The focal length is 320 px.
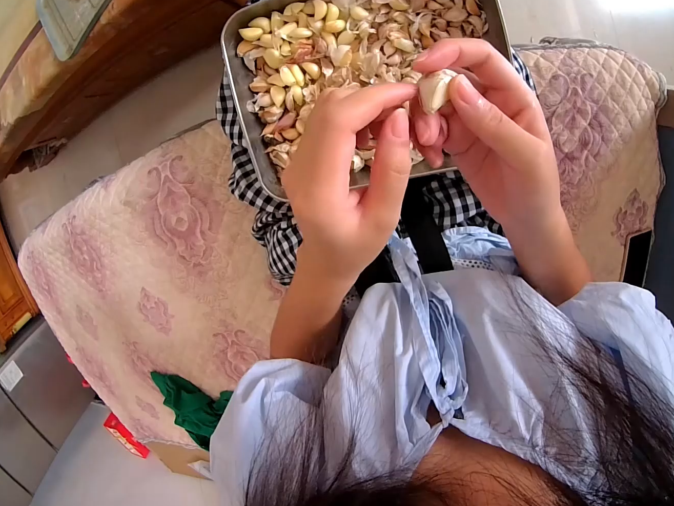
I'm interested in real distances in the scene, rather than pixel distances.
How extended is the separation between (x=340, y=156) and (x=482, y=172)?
99 mm

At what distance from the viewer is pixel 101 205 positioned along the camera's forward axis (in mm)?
461

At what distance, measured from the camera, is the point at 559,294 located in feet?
0.797

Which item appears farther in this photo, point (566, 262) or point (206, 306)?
point (206, 306)

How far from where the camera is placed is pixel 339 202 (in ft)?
0.443

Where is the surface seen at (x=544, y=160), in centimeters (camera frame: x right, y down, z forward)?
(10.0, -4.4, 12.4)

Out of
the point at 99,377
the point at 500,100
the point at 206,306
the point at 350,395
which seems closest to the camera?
the point at 500,100

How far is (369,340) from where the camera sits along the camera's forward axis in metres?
0.222

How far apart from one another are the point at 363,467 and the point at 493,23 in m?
0.367

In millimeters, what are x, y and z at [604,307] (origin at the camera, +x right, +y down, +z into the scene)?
(194, 43, 167)

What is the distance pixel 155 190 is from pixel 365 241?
428 millimetres

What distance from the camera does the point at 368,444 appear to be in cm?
16.5

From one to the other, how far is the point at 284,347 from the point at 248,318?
259 mm

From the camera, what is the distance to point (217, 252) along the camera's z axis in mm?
487

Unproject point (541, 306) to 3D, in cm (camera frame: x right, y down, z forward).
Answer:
(14.5, 4.0, 18.9)

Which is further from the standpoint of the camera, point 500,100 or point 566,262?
point 566,262

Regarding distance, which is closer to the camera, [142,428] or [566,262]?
[566,262]

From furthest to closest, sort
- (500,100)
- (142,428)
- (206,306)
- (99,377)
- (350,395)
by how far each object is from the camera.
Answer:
(142,428), (99,377), (206,306), (350,395), (500,100)

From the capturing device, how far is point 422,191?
1.071 feet

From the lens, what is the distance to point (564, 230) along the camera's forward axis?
16.8cm

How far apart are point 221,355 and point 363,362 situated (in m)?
0.464

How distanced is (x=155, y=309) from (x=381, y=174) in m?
0.593

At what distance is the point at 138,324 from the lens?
59.1cm
